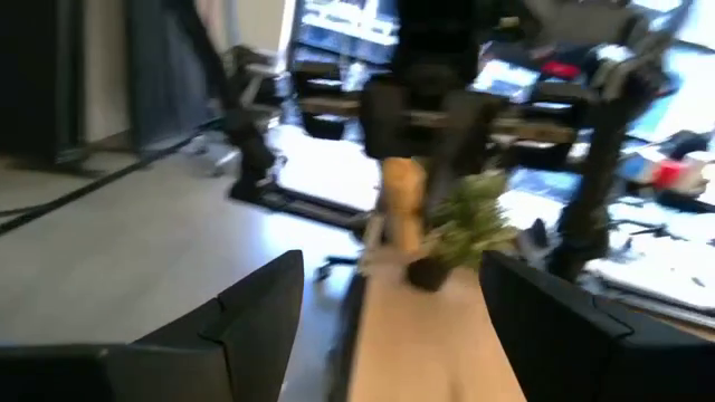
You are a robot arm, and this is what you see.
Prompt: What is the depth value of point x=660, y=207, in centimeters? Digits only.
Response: 285.8

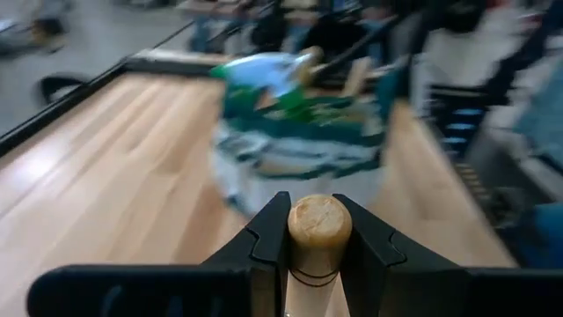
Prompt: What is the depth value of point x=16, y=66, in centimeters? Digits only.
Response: 279.5

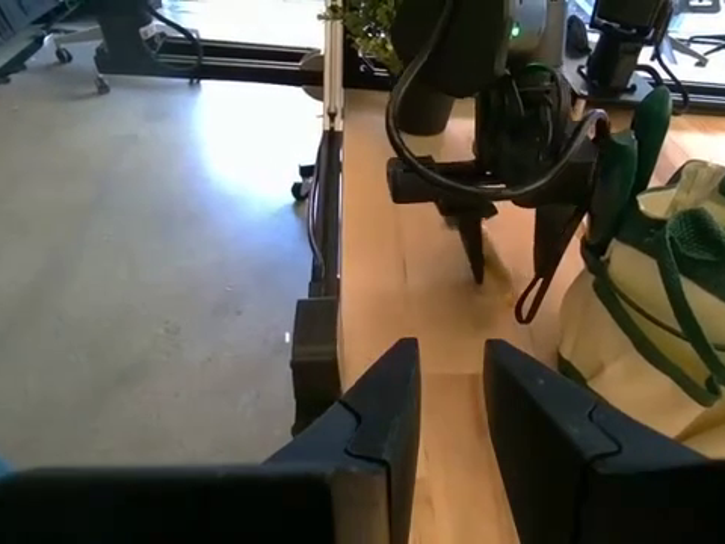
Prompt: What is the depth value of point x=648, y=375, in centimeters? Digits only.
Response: 23.1

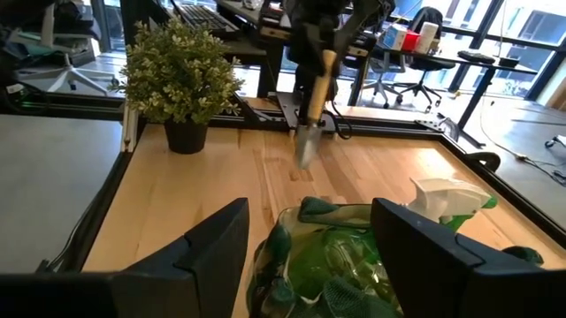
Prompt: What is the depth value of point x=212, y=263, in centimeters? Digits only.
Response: 6.7

